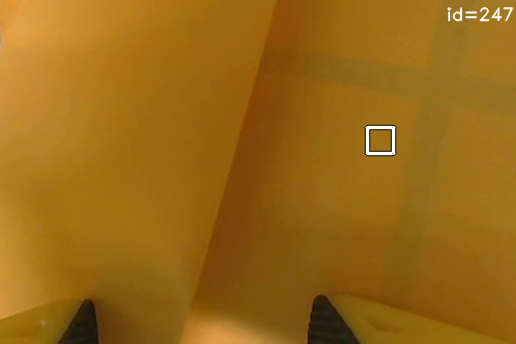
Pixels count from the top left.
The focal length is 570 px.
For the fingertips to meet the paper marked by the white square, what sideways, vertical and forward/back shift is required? Right by 3 cm, then up by 3 cm, then forward by 1 cm.
